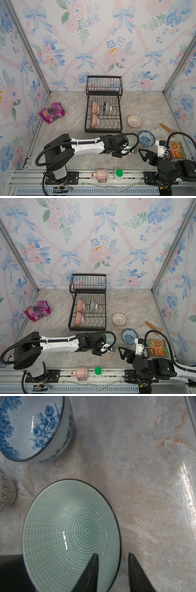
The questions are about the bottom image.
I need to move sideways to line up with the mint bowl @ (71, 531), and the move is 60 mm to the left.
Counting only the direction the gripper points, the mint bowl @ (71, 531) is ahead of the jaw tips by 55 mm.
